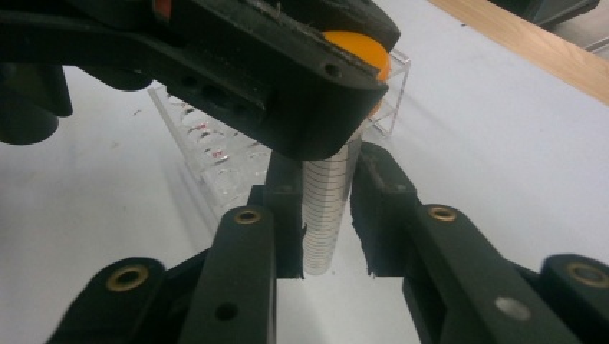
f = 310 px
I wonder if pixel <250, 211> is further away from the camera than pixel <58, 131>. No
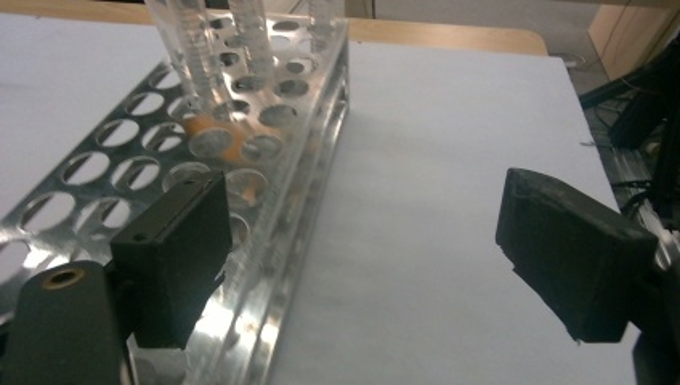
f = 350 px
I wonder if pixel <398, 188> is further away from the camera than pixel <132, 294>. Yes
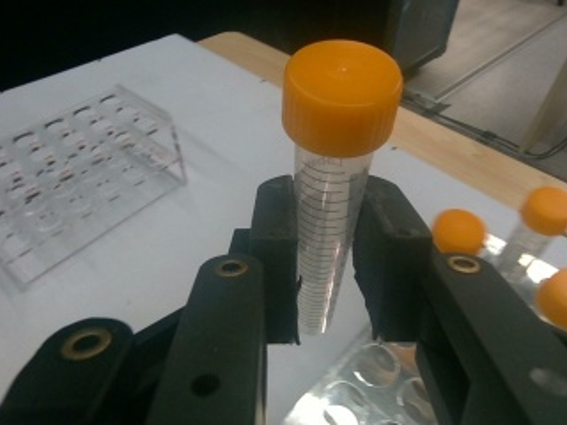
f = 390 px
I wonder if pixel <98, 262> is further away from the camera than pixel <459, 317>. Yes
